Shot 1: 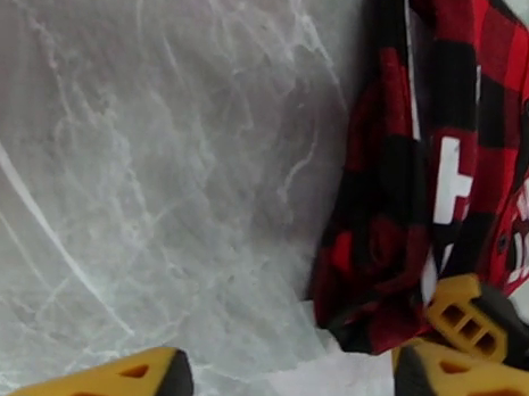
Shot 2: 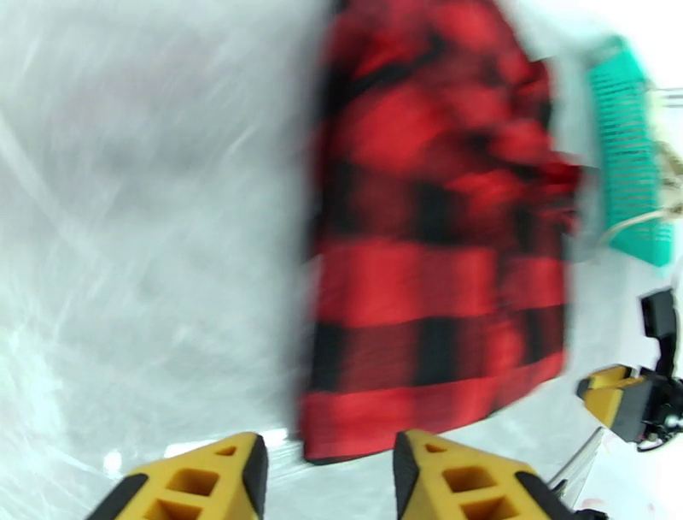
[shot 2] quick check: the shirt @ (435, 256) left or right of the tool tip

I'd say right.

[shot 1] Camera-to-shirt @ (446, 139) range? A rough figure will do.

The shirt @ (446, 139) sits about 20 cm away.

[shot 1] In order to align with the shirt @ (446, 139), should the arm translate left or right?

It's right for the shirt @ (446, 139).

